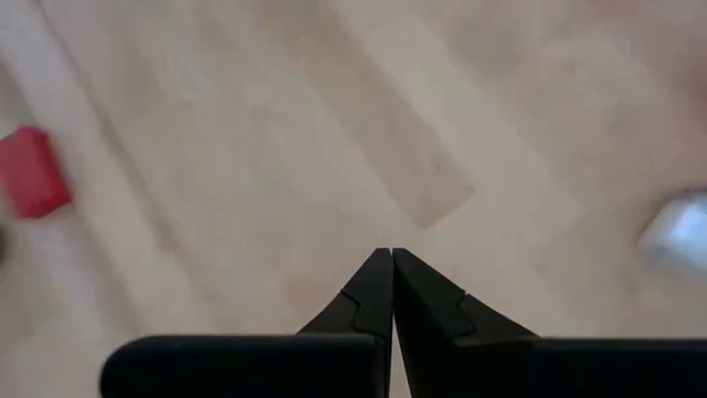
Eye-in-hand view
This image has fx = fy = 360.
Of the surface at (210, 54) and the surface at (639, 189), the one nearer the lens is the surface at (639, 189).
The distance between the camera and the surface at (92, 29) comes out to 0.282 m.
The camera is separated from the surface at (591, 127) by 0.237 m.
In camera coordinates, the surface at (42, 149) has a depth of 0.257 m.
Measured in 3D, the distance from the surface at (38, 168) to the surface at (639, 189) is 0.405 m.
Measured from the camera, the surface at (38, 168) is 0.249 m away.
